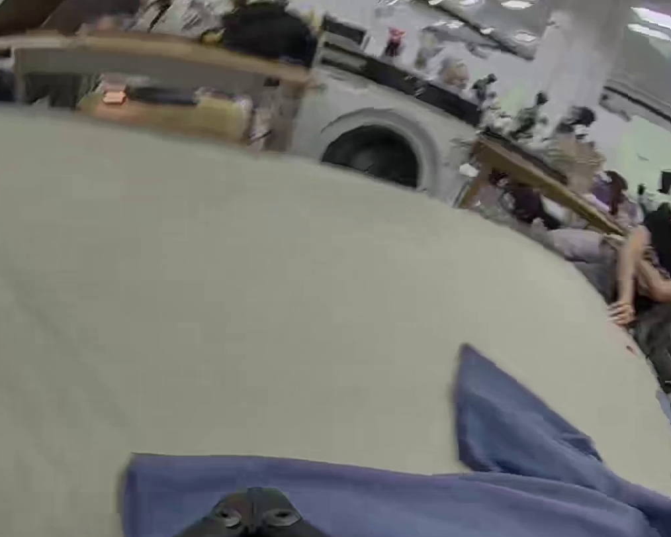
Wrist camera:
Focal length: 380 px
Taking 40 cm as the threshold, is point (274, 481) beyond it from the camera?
no
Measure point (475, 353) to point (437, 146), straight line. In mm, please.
~923 mm
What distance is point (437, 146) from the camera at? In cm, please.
~119.5 cm
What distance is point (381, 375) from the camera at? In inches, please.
~13.7 in
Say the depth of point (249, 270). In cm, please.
~40.2 cm
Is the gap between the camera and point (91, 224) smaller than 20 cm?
no
